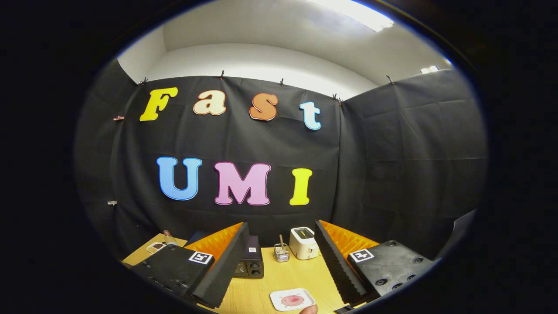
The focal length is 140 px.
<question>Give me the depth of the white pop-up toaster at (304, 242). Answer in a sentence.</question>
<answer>The z-distance from the camera to the white pop-up toaster at (304, 242) is 0.61 m.</answer>
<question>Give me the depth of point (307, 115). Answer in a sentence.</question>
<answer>The z-distance from the camera to point (307, 115) is 1.09 m.</answer>
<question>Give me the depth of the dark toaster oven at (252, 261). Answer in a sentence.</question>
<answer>The z-distance from the camera to the dark toaster oven at (252, 261) is 0.40 m.</answer>
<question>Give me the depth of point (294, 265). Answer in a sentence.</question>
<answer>The z-distance from the camera to point (294, 265) is 0.56 m.</answer>
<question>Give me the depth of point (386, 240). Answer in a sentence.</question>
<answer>The z-distance from the camera to point (386, 240) is 0.58 m.</answer>
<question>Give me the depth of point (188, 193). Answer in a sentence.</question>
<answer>The z-distance from the camera to point (188, 193) is 0.75 m.</answer>
